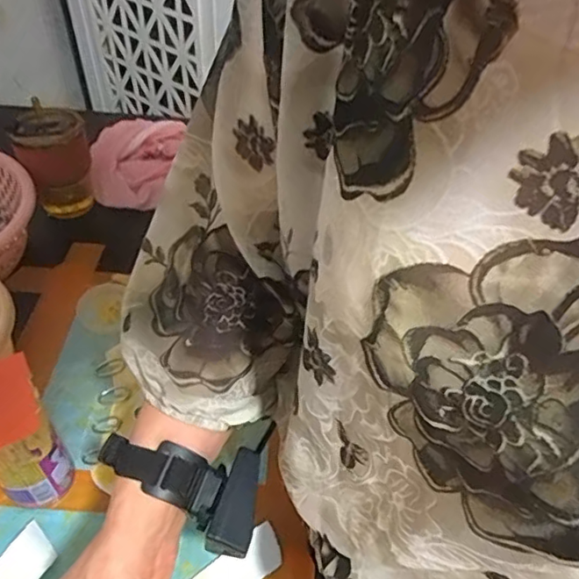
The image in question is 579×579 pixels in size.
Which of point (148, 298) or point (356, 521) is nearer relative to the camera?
point (356, 521)

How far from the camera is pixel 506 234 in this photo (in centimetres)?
18.6

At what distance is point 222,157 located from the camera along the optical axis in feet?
1.099

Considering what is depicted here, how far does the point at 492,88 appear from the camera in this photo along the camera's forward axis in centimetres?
17.9

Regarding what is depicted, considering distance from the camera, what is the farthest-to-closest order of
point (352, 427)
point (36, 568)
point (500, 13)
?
point (36, 568) → point (352, 427) → point (500, 13)

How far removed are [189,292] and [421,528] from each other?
0.208 meters

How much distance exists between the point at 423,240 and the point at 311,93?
102 mm

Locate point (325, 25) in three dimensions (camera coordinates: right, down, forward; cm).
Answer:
(1.4, -10.1, 24.7)

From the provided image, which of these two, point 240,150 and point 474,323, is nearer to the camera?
point 474,323

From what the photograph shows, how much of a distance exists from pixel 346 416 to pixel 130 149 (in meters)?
0.631

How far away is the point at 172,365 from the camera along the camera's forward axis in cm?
35.6

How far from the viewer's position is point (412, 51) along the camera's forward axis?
197 millimetres

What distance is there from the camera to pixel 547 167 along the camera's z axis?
0.178 metres

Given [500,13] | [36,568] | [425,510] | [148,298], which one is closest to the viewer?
[500,13]

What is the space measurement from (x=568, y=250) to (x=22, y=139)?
2.083ft

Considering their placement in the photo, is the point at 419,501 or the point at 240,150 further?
the point at 240,150

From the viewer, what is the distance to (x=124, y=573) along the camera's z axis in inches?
12.34

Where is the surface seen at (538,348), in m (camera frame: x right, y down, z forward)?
(0.075, 0.019, 0.175)

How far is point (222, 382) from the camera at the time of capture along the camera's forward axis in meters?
0.361

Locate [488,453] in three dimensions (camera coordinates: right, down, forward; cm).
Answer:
(6.6, 5.6, 18.7)

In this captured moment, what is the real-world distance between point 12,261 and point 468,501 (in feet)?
1.977

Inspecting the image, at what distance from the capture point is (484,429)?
0.187 metres

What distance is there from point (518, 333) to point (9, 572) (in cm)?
44.0
